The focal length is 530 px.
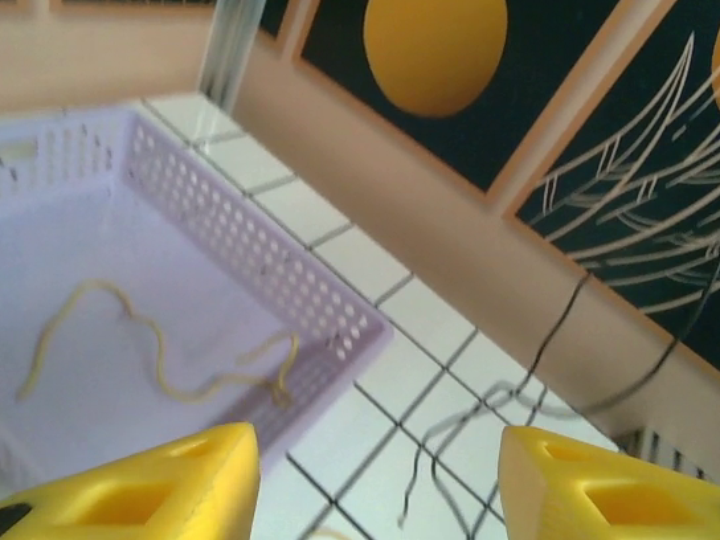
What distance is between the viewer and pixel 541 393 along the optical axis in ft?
1.90

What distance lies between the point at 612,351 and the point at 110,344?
52.9 cm

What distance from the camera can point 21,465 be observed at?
268mm

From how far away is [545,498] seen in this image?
0.07m

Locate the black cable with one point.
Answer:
(552, 336)

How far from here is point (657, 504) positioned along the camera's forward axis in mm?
69

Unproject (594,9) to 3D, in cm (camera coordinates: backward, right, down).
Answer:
(-49.3, 22.7, -25.2)

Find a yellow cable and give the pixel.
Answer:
(160, 351)

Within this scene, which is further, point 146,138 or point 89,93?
point 89,93

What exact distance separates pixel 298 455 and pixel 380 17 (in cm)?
49.2

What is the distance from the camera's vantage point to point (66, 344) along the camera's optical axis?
0.39 meters

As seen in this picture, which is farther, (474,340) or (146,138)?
(474,340)

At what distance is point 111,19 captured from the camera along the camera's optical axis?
57.6 cm

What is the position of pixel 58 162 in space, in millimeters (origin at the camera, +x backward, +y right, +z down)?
(-465, -268, -96)

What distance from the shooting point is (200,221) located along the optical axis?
0.50 meters

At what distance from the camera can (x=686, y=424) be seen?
1.945 feet

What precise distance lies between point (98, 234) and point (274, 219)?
0.624 feet

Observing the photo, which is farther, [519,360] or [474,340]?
[519,360]

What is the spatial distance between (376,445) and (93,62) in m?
0.52
